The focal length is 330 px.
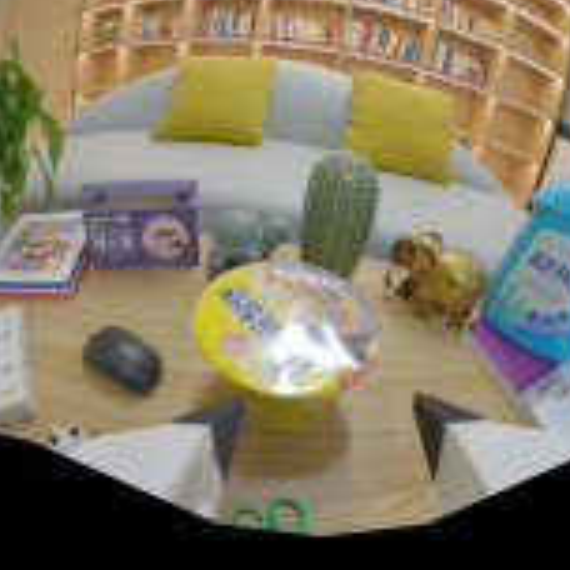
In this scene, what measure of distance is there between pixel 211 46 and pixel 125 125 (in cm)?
138.7

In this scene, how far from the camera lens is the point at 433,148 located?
0.963 m

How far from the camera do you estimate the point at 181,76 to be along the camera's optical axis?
0.992m

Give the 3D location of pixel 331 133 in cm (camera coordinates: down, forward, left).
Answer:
(-55.9, 111.1, -16.6)

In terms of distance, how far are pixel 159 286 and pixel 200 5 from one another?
8.030 feet

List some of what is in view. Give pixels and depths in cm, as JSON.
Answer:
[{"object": "black mouse", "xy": [121, 361], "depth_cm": 27.7}, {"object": "gold figurine", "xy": [433, 279], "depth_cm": 36.3}, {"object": "wooden table", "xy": [384, 436], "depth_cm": 27.5}, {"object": "blue detergent bottle", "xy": [556, 271], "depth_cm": 27.4}, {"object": "yellow instant noodle bowl", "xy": [286, 331], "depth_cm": 24.0}]

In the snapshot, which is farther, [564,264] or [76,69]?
[76,69]

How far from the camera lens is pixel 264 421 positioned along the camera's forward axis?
0.265 m

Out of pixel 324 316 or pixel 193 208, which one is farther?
pixel 193 208

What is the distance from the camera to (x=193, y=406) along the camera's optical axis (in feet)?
0.938

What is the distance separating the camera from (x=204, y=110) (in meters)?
1.002

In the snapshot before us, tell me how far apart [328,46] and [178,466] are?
234.5 cm

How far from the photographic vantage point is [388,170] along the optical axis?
1.021 meters

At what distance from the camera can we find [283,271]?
29.3 cm

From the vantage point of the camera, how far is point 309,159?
0.999 meters

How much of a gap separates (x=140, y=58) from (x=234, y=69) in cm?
182.0

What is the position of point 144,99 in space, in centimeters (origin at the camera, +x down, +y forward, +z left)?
(-73.2, 110.0, 60.6)

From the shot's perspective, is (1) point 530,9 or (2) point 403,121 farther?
(1) point 530,9
